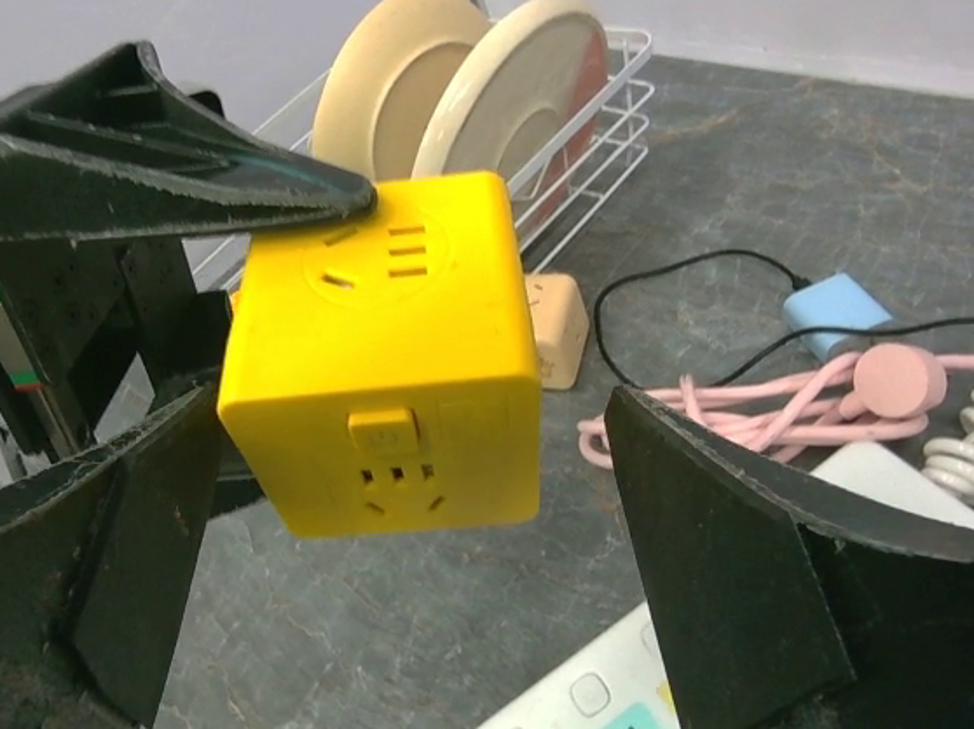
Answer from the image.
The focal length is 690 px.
[request] What width must the gripper clear to close on the yellow cube socket adapter located at (379,396)?
1: 3cm
2: 6cm
[reply] 2
[request] From where this photo was taken, how far away is the blue USB block located at (836,300)?
1: 39cm
2: 24cm
3: 65cm
[reply] 1
